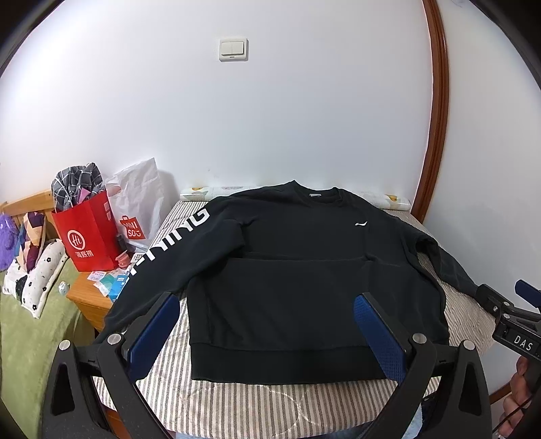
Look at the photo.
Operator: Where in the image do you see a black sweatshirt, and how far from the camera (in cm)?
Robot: (x=291, y=277), 39.7 cm
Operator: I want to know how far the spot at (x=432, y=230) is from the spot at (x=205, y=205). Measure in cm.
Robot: The actual distance between the spot at (x=432, y=230) and the spot at (x=205, y=205) is close to 92.6 cm.
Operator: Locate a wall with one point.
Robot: (x=271, y=118)
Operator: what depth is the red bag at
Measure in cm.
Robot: The range from the camera to the red bag is 50.0 cm.
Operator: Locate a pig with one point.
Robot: I can't find the pig in this picture.
